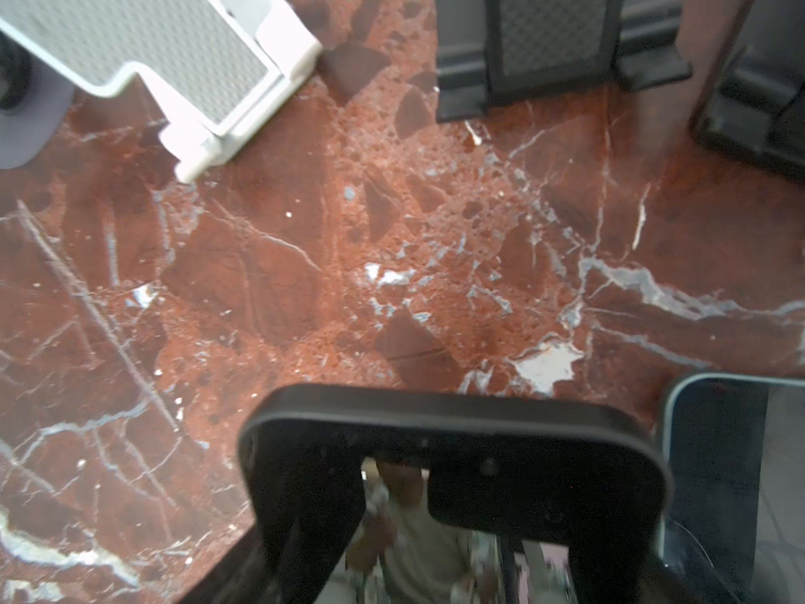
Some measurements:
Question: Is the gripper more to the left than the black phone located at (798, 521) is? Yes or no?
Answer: yes

